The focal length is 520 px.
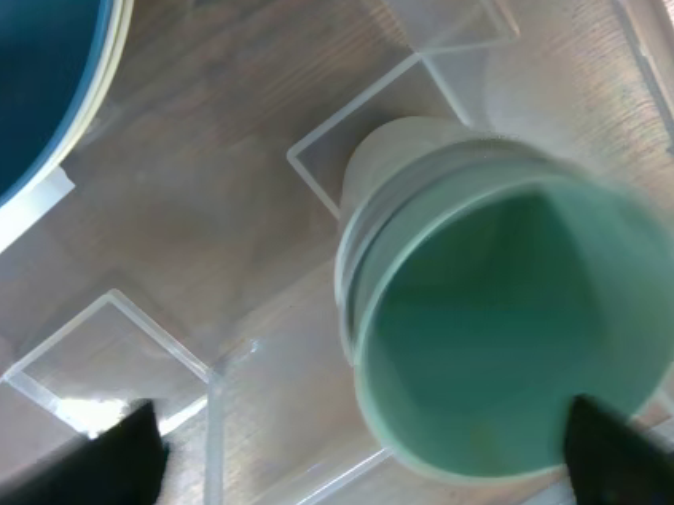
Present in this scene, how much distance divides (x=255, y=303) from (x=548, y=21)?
0.593 feet

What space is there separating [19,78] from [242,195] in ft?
0.296

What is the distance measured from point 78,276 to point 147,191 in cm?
5.3

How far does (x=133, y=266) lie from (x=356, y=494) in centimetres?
19.1

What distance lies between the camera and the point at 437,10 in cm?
20.3

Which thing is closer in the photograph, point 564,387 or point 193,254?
point 564,387

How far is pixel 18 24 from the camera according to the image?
0.548 ft

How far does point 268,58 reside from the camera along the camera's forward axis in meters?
0.206

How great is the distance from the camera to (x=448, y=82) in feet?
0.705

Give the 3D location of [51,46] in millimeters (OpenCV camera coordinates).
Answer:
(-85, -61, 157)

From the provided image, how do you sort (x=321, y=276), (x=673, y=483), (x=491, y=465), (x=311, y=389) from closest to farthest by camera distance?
(x=673, y=483) < (x=491, y=465) < (x=321, y=276) < (x=311, y=389)

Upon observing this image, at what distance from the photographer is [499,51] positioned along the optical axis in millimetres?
211

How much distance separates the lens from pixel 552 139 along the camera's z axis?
0.229 meters

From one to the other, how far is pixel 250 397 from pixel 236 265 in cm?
7.7

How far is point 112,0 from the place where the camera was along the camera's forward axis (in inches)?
5.05

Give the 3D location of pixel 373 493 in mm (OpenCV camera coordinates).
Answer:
(23, 146, 316)

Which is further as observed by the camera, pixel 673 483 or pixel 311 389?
pixel 311 389

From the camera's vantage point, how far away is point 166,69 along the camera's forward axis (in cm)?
20.4

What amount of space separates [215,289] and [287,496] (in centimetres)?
14.5

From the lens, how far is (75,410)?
27.2 cm

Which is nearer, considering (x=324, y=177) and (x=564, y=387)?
(x=564, y=387)

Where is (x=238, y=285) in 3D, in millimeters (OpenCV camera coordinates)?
(-46, 16, 247)

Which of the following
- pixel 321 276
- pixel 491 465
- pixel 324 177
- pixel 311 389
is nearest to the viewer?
pixel 491 465
